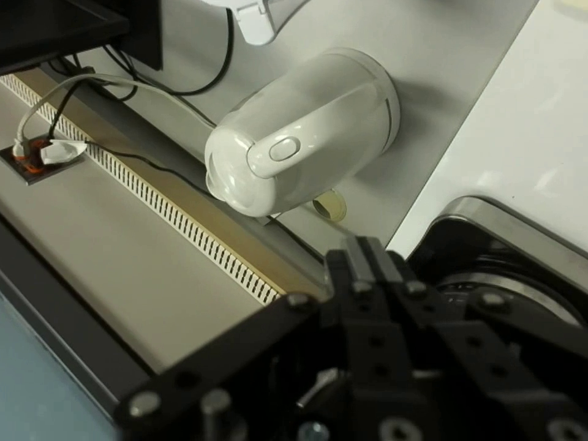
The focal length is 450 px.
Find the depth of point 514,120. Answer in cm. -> Looks like 37.9 centimetres.
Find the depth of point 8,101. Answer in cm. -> Looks like 104.3 centimetres.
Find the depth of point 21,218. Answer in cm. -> Looks like 83.1 centimetres.
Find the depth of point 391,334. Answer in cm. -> Looks like 10.1 centimetres.
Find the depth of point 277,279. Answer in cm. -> Looks like 72.7 centimetres.
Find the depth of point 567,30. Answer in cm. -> Looks like 32.9 centimetres.
